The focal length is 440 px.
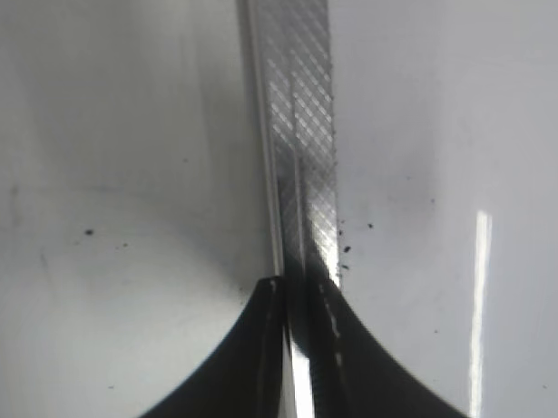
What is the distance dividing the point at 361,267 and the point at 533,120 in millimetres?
64

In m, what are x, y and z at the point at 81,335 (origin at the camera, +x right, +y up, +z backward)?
(-0.054, -0.034, -0.125)

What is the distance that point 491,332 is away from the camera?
14.9 centimetres

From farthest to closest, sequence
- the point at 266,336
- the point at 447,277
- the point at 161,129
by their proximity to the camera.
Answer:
the point at 447,277 → the point at 161,129 → the point at 266,336

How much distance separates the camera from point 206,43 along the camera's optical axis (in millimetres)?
107

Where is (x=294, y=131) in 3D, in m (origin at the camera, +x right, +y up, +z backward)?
(0.004, 0.020, -0.111)

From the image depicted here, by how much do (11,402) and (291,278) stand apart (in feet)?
0.281

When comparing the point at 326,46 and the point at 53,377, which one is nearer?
the point at 326,46

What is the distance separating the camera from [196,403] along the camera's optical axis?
0.222 ft

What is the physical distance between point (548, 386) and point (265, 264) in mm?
116

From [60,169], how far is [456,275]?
0.116 m

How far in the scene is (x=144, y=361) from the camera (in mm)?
131

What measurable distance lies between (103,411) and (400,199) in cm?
10.6

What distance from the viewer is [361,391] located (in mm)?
71

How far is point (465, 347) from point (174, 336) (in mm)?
93

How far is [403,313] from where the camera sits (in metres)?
0.139

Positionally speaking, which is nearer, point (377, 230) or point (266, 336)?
point (266, 336)

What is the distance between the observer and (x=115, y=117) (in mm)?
109

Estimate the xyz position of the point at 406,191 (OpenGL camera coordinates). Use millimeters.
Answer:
(36, 5, -127)

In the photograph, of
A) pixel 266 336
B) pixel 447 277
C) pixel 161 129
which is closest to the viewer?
pixel 266 336

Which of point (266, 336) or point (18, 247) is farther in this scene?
point (18, 247)

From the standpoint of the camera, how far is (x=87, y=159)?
111 mm

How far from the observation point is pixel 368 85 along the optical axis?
0.115 metres
